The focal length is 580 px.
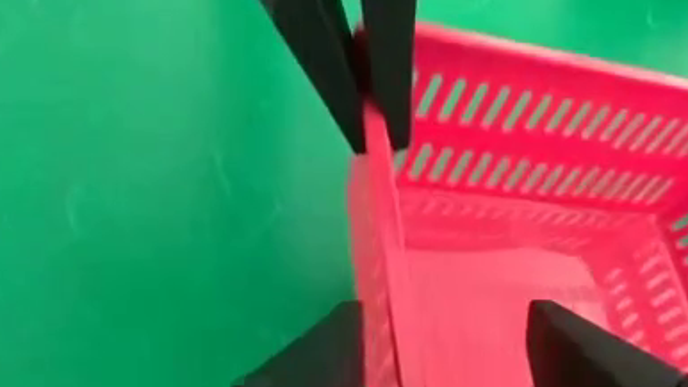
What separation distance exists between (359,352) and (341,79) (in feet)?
0.184

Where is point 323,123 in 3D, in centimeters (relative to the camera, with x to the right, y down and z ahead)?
(-0.8, -2.8, 23.8)

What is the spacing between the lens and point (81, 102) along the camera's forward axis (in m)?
0.231

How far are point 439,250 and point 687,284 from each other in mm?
85

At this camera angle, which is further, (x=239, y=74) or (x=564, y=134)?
(x=239, y=74)

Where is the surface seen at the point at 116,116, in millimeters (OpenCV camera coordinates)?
(-86, -29, 229)

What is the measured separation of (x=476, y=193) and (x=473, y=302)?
3.5 cm

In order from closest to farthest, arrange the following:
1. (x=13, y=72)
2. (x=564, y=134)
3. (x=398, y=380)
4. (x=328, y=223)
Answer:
(x=398, y=380), (x=564, y=134), (x=328, y=223), (x=13, y=72)

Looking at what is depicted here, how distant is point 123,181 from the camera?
8.39 inches

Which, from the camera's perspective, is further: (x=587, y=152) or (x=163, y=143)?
(x=163, y=143)

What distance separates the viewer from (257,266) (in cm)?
19.9

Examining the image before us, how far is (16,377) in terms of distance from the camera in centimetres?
17.1

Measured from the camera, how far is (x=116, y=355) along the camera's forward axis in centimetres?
17.7

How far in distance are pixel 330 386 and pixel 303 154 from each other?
16.2 cm

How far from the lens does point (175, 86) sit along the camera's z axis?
24.1 cm

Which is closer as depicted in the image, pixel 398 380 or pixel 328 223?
pixel 398 380

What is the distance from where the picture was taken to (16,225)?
19.9 centimetres

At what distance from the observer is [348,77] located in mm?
120

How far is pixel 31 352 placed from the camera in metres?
0.175

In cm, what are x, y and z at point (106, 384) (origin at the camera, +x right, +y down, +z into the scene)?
(-7.0, 5.6, 17.2)

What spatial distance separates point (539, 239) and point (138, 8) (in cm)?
19.7

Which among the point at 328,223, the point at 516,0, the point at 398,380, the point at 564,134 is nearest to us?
the point at 398,380

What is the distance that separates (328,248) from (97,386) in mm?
84
